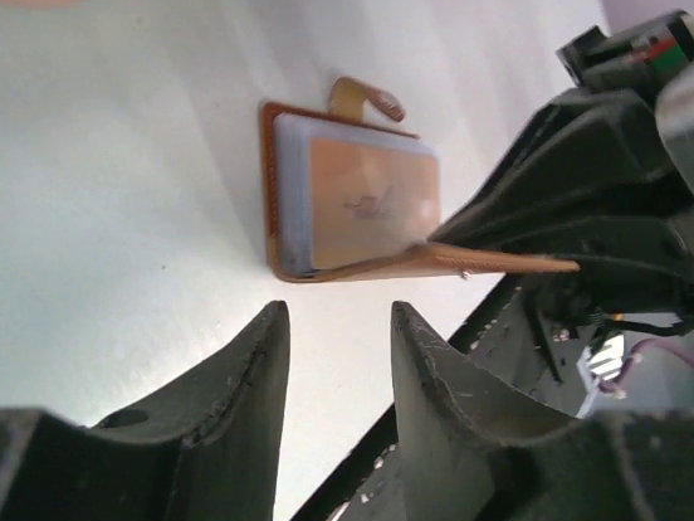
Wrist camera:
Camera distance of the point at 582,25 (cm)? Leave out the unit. 50.4
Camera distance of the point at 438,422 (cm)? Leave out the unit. 7.3
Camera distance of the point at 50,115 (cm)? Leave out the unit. 17.3
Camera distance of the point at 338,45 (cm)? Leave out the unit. 27.0
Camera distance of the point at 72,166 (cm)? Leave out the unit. 17.6
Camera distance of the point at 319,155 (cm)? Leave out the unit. 22.3
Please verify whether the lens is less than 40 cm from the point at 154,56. Yes.
